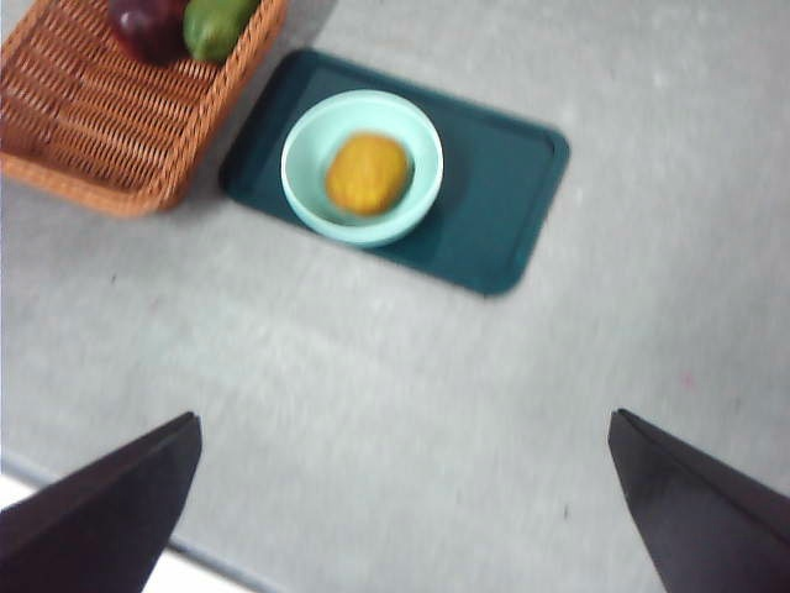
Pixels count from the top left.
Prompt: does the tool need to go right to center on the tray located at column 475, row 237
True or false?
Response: True

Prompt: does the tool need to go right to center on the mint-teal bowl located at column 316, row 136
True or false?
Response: False

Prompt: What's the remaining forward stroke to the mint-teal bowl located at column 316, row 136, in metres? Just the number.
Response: 0.344

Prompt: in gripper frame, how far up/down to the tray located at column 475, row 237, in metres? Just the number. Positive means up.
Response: -0.048

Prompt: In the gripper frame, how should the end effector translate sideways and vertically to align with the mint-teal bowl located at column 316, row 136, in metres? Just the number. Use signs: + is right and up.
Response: [-0.069, 0.030]

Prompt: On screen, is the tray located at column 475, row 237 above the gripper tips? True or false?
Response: True

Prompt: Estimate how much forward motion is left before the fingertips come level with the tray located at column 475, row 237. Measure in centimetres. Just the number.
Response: 33.2

